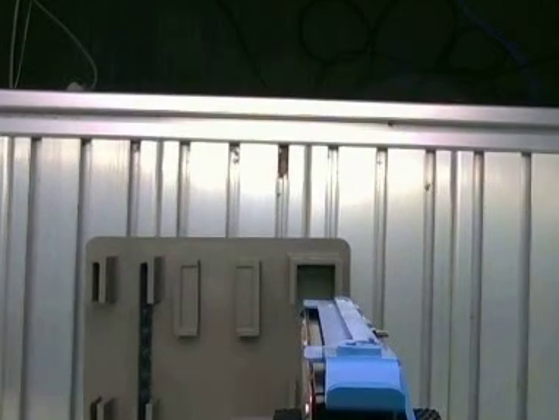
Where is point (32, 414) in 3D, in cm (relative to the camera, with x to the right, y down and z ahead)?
(-19.6, 16.3, 47.1)

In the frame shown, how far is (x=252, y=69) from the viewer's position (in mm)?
1305

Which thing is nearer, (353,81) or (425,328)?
(425,328)

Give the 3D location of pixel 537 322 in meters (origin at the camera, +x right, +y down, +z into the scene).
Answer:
(0.211, 0.092, 0.462)

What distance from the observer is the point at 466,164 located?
0.469 m

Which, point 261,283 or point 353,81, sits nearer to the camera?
point 261,283

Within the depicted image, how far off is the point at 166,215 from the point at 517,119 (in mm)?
297

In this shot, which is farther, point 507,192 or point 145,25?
point 145,25

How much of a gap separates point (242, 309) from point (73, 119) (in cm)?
20.7

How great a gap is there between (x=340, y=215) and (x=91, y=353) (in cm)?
22.4

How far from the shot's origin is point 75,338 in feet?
1.550

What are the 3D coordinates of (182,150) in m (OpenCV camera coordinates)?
(-0.079, -0.049, 0.480)

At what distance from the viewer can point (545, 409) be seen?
459 millimetres

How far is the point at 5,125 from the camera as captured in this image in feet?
1.572

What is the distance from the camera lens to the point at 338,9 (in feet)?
4.273

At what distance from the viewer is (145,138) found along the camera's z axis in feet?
1.570

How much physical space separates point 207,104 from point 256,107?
40mm

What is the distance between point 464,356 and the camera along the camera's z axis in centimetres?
46.3

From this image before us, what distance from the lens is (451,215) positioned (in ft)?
1.540

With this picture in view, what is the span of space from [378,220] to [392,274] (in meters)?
0.046

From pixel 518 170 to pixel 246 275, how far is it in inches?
9.37
